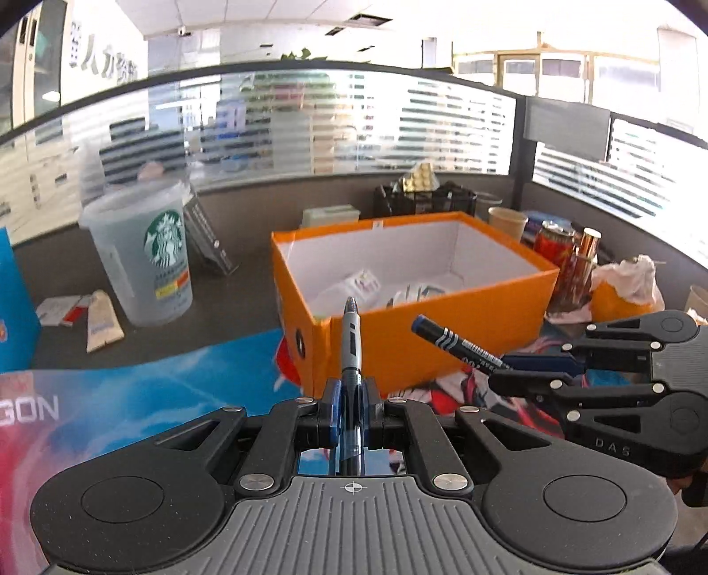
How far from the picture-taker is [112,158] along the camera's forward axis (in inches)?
15.64

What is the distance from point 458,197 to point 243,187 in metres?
0.409

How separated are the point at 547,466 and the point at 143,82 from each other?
621 mm

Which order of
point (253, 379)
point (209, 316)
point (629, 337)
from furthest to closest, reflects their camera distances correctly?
1. point (209, 316)
2. point (253, 379)
3. point (629, 337)

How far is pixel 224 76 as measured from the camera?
40.7 cm

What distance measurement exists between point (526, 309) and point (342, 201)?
397 mm

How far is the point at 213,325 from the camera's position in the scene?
15.64 inches

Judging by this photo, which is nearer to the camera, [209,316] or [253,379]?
[253,379]

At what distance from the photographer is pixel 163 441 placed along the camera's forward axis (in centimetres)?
7.1

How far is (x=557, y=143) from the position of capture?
1.894ft

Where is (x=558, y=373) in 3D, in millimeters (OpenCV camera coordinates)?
(122, 41, 168)

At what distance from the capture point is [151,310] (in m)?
0.379

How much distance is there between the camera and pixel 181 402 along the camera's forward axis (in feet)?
0.941

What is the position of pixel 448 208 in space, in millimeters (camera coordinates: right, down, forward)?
(170, -176, 572)

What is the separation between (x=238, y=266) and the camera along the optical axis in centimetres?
53.3

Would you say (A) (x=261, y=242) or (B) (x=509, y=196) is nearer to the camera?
(A) (x=261, y=242)

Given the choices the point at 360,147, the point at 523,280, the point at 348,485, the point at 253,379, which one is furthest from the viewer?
the point at 360,147

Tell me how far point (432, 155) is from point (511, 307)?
1.450 ft

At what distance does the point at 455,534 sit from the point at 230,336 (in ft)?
1.228

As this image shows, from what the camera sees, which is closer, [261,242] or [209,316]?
[209,316]

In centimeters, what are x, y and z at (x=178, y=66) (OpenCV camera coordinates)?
(-250.4, -339.2, 326.9)

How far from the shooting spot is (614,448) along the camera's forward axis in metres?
0.105

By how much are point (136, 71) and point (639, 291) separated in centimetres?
464.0
